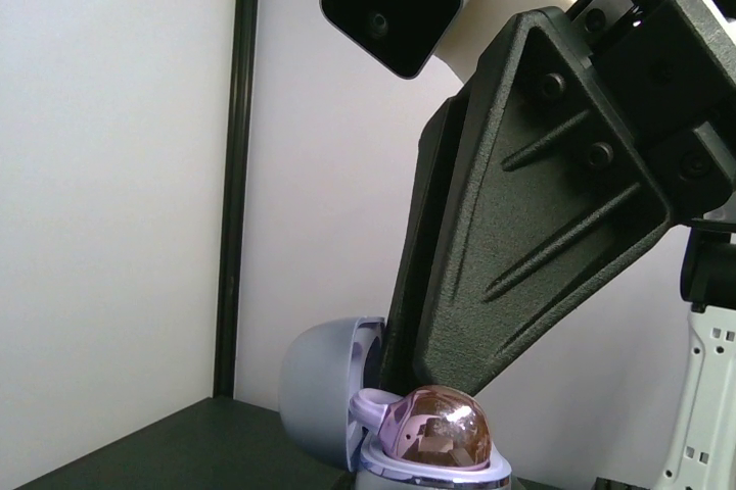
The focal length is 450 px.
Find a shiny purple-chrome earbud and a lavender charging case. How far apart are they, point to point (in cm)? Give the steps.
Shiny purple-chrome earbud: pixel (430, 428), depth: about 6.8 cm
Lavender charging case: pixel (331, 361), depth: about 8.3 cm
Difference across the image: about 1.9 cm
Depth difference = 8.3 - 6.8 = 1.5 cm
Total distance = sqrt(difference across the image^2 + depth difference^2) = sqrt(1.9^2 + 1.5^2) = 2.4 cm
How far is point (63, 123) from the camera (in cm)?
56.6
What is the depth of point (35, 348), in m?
0.566
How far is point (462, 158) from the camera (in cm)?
10.3
